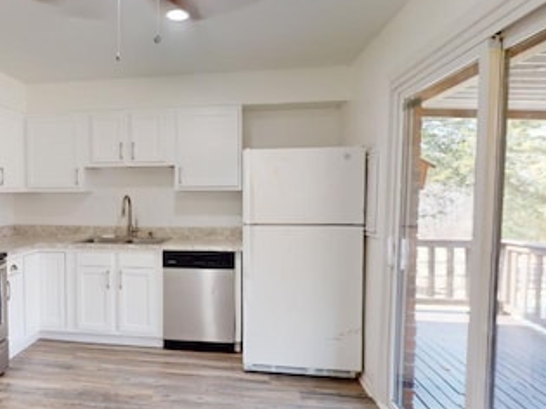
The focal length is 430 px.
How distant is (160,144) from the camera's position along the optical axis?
145 inches

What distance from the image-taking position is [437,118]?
8.18ft

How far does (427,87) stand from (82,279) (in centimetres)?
287

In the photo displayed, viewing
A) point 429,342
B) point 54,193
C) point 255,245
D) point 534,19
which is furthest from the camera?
point 54,193

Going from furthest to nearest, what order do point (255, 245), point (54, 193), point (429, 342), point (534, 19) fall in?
point (54, 193) > point (255, 245) > point (429, 342) > point (534, 19)

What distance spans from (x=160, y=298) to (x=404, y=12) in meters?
2.62

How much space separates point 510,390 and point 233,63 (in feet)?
8.83

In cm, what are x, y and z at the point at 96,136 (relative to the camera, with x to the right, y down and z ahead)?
(-163, -63, 364)

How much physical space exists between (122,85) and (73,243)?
1.50m

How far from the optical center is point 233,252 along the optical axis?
3474 millimetres

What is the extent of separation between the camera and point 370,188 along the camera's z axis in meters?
3.19

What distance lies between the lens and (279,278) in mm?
3228

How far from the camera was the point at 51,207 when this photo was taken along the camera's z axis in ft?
13.0

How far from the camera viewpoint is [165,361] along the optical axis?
326 centimetres

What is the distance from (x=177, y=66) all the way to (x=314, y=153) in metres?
1.32

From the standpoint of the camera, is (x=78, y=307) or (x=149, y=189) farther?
(x=149, y=189)

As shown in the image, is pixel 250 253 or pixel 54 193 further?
pixel 54 193

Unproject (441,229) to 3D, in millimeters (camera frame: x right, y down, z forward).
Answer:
(797, 127, 2433)

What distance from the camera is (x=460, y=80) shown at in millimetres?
2269

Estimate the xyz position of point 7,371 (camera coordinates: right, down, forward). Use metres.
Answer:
(-1.94, 1.24, 2.76)

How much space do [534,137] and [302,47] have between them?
1849mm

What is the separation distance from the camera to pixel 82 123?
3628 millimetres

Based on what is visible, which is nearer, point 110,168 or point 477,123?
point 477,123
